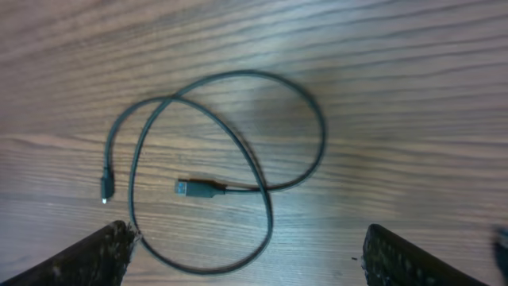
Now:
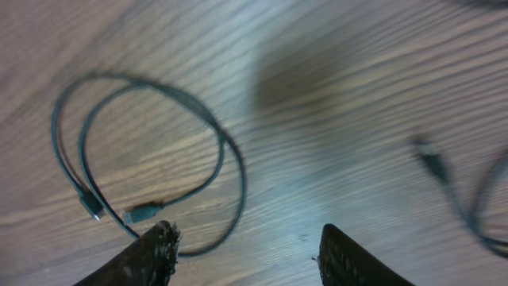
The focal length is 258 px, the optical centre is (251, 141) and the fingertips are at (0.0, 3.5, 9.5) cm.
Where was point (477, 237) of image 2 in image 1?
out of view
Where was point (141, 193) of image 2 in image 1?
[194, 169]
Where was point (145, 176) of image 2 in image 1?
[208, 155]
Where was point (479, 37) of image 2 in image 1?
out of view
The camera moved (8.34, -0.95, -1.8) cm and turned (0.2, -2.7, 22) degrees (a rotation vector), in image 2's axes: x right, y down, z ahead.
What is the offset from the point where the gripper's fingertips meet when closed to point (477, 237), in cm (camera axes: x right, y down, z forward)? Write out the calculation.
Same point in image 1: out of view, so can't triangulate
Depth: about 23.8 cm
Right of the camera: about 21.1 cm
Down from the camera: about 9.0 cm
Offset = (right, down, depth) - fingertips = (21.1, 9.0, 23.8) - (0.0, 3.5, 9.5) = (21.1, 5.5, 14.3) cm
Between the fingers? no
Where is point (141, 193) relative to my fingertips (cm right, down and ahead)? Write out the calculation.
Same point in image 1: (194, 169)
Lens distortion: small
With the camera's turn undone = (194, 169) rotated by (-0.2, 2.7, -22) degrees = (221, 187)
Disparity in x = 221 - 141 = 80 px
Pixels from centre = 221 - 251 = -30 px
Depth = (focal length * move right - pixels from centre * move ahead) / disparity = (258 * 8.34 - (-30) * (-1.8)) / 80 = (2151.72 - 54) / 80 = 2097.72 / 80 = 26.2 cm
Right of the camera = (x - centre x) * depth / focal length = (141 - 251) * 26.2 / 258 = -11.2 cm
Down from the camera = (y - centre y) * depth / focal length = (193 - 141) * 26.2 / 258 = 5.3 cm
Offset = (right, down, depth) - fingertips = (-11.2, 5.3, 26.2) - (0.0, 3.5, 9.5) = (-11.2, 1.8, 16.7) cm
Between the fingers? no
